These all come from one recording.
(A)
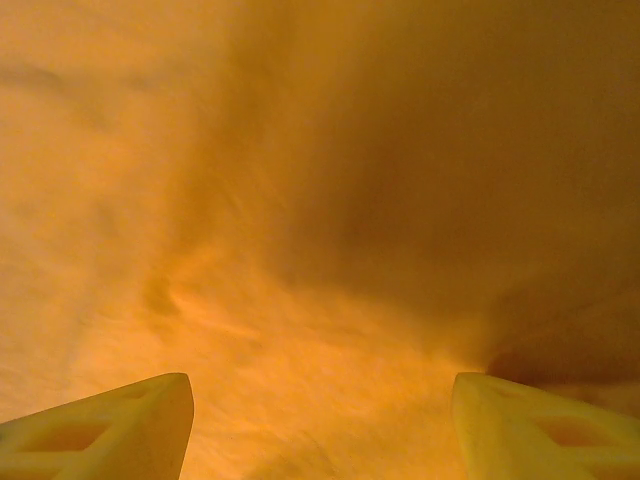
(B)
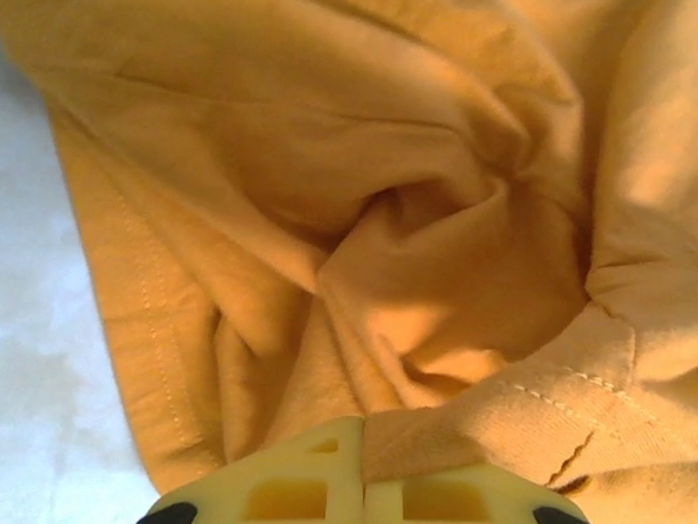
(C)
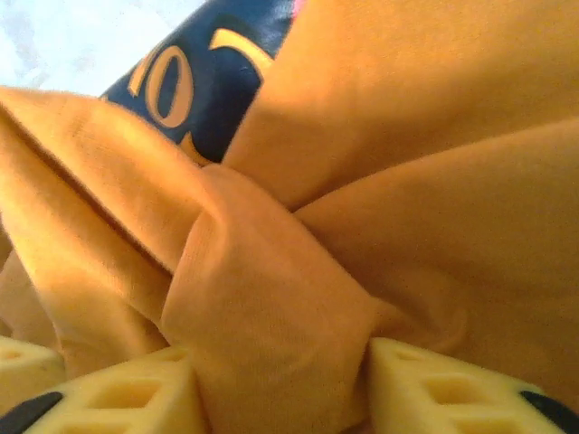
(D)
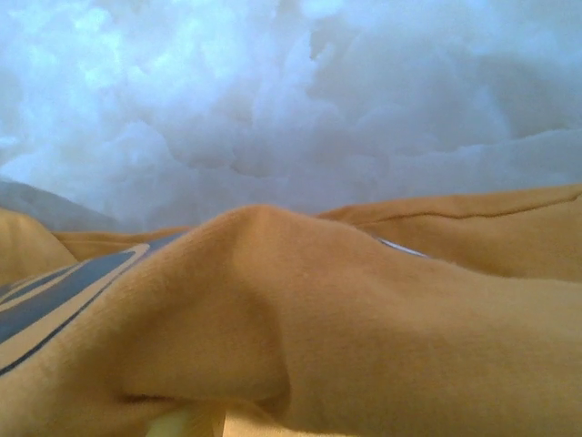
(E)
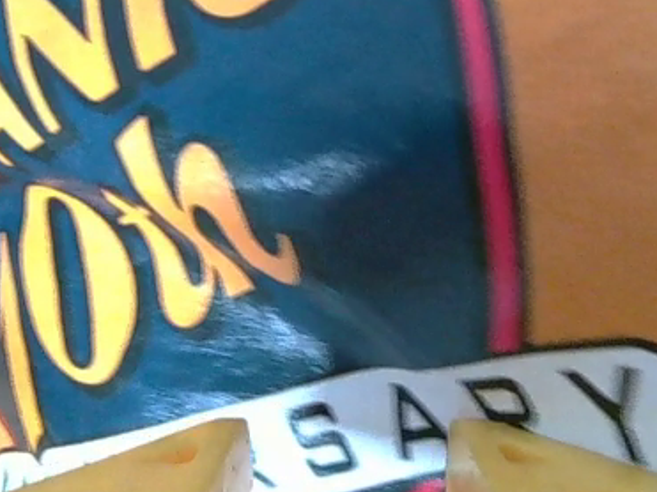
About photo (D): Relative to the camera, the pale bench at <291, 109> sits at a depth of 169mm.
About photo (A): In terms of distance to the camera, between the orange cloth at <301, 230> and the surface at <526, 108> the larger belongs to the orange cloth at <301, 230>.
